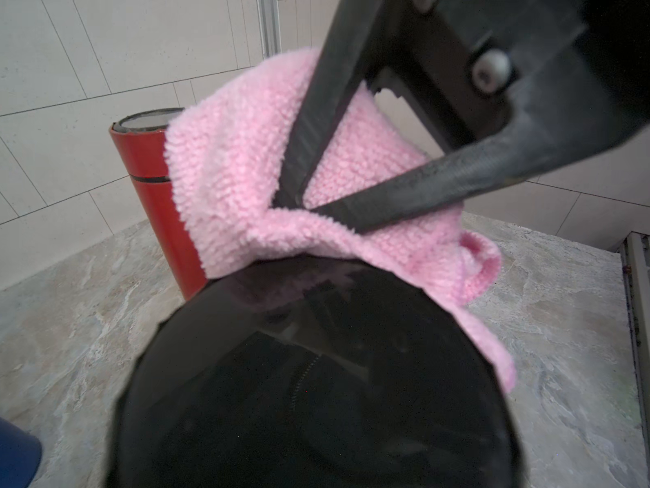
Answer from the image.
What would it take, sideways and vertically, for the arm to point at the pink cloth near (236,169) in meters? A rough figure will do. Reply in plain English.
0.02 m left and 0.08 m up to line up with the pink cloth near (236,169).
What's the distance to the pink cloth near (236,169) from the camera position in meters? A rough figure will do. Answer in a sentence.
It's 0.07 m away.
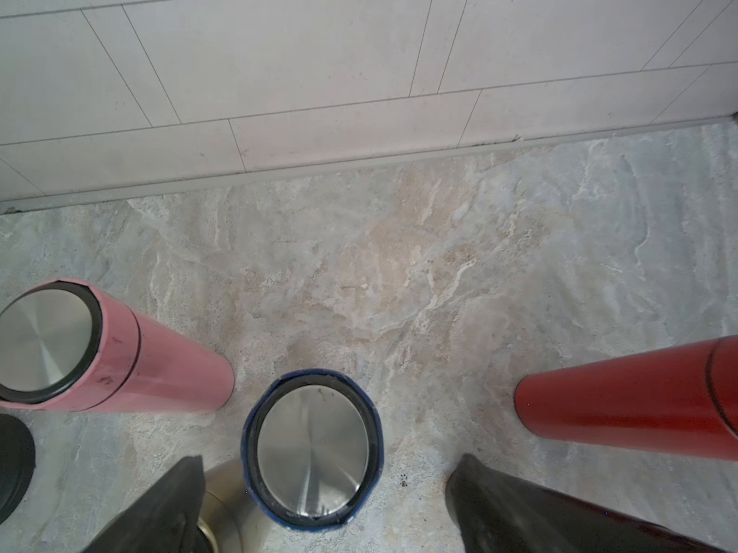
What's the distance to the blue thermos lid near (312,445) from the camera position in meters? A rough figure will do. Answer in a sentence.
It's 0.13 m away.
